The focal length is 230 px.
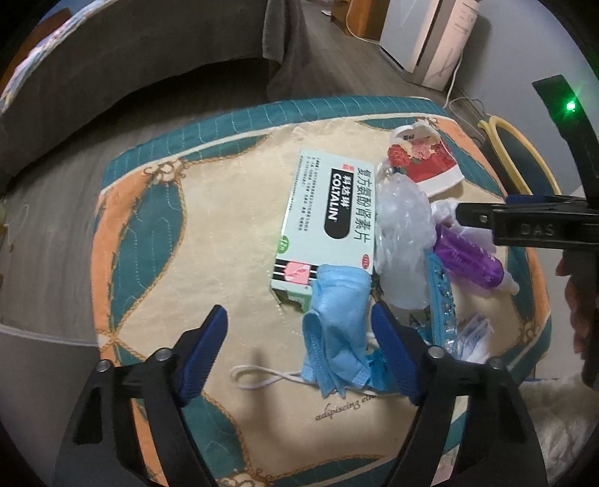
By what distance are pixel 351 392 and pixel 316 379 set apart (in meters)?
0.036

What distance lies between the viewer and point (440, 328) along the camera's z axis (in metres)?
0.120

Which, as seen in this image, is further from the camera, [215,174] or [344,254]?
[215,174]

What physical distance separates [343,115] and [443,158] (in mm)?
124

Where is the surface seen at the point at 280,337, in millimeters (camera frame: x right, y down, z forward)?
(-14, 66, 159)

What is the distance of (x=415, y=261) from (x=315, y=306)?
8.1cm

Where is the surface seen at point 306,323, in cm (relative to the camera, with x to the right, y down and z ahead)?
(0.3, 4.0, 11.5)

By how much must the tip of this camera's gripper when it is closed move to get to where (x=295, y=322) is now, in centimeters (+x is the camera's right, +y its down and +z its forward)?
(-0.3, 2.0, 3.3)

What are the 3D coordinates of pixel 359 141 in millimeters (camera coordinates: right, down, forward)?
(65, -117, 229)

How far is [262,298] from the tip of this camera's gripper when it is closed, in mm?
47

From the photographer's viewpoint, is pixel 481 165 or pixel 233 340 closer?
pixel 233 340

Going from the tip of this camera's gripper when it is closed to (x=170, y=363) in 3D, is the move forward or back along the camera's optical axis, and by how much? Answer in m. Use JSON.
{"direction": "back", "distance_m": 0.068}

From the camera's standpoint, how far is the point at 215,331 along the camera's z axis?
0.091 m

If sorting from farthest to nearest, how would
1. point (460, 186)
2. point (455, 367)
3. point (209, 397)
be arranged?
point (460, 186) → point (209, 397) → point (455, 367)

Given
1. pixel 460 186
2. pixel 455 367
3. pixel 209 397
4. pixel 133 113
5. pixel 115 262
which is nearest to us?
pixel 455 367

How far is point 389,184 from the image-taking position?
0.584 feet

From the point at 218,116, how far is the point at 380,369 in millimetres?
289

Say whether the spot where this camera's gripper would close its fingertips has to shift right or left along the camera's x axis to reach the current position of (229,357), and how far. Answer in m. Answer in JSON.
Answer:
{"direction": "left", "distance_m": 0.052}

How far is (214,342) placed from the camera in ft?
0.294

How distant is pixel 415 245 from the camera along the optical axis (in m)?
0.144

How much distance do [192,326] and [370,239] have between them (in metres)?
0.153

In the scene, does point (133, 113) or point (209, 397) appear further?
point (133, 113)

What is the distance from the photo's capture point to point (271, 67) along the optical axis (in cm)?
51.2

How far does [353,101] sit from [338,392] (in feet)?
1.019

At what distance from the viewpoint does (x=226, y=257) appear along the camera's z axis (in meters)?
0.179

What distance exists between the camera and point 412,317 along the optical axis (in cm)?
15.6

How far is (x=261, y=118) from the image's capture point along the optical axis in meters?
0.225
